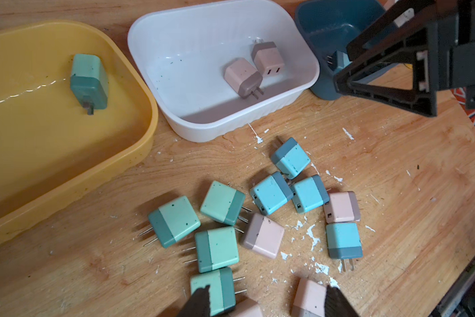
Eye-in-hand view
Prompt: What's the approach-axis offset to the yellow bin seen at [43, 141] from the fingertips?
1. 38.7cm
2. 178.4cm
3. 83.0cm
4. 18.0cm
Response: 4

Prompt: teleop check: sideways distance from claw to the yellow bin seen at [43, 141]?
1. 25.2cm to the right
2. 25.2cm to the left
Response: 2

